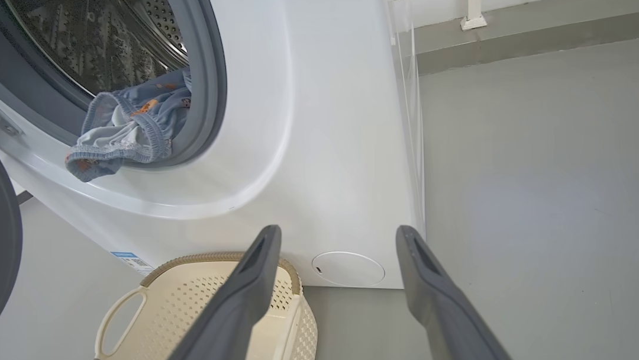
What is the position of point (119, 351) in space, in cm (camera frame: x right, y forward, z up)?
(-28.1, 40.0, -24.1)

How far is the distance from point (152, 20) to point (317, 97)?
0.592m

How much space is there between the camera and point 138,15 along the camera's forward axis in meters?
0.619

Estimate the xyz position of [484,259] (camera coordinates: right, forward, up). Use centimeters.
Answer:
(25.5, 42.9, -12.3)

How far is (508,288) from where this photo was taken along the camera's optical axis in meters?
0.387

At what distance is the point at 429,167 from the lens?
0.611 meters

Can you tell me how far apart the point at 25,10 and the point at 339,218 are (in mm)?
530

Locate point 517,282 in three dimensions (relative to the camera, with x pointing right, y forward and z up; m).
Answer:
(0.281, 0.390, -0.145)

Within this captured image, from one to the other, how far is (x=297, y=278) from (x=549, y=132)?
0.579 metres

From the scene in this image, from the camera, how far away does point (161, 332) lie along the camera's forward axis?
0.459 metres

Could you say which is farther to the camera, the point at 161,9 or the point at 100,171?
the point at 161,9

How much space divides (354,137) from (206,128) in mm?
156

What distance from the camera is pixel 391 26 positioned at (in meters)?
0.188

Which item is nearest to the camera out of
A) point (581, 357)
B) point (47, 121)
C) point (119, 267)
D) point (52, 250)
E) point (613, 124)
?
point (581, 357)

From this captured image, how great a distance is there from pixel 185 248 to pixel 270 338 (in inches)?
7.83

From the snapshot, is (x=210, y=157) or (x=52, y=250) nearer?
(x=210, y=157)

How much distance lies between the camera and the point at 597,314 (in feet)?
1.074

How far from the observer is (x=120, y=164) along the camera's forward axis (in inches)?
13.48

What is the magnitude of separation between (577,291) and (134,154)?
565 mm

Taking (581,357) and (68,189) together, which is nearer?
(581,357)

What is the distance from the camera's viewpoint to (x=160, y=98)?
0.366 metres

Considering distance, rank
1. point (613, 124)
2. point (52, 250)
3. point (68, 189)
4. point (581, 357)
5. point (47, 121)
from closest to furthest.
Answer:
1. point (581, 357)
2. point (47, 121)
3. point (68, 189)
4. point (613, 124)
5. point (52, 250)

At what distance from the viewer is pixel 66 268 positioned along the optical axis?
783 mm
